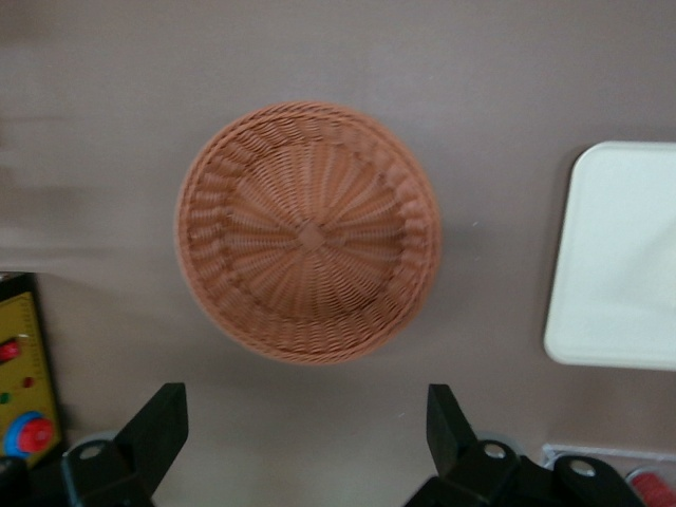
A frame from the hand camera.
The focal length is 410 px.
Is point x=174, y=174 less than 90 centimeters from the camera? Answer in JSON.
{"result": true}
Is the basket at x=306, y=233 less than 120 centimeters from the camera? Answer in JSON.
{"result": true}
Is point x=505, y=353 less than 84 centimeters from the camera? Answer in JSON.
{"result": true}
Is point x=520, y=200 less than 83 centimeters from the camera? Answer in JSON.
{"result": true}
